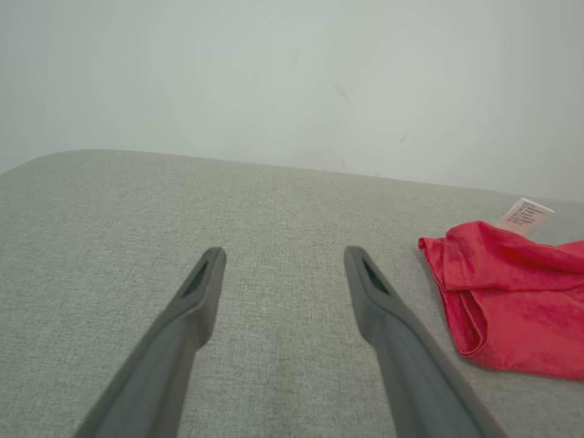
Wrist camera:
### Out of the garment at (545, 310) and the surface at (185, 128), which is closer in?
garment at (545, 310)

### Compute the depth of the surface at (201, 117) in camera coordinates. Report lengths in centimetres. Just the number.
66.3

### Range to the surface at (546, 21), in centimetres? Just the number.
57.8

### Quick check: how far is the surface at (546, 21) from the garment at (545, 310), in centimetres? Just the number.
66.0

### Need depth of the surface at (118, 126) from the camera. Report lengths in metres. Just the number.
0.669

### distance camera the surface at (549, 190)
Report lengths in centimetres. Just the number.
78.4

